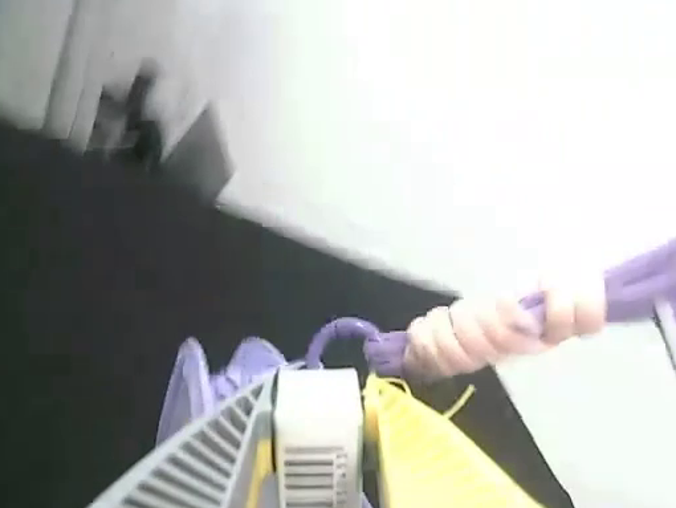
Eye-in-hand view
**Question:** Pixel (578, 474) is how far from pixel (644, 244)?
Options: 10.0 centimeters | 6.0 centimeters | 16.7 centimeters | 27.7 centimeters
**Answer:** 27.7 centimeters

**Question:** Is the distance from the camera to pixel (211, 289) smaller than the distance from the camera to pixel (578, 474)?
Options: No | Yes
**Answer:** Yes

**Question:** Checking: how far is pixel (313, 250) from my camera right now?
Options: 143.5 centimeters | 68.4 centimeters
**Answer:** 68.4 centimeters

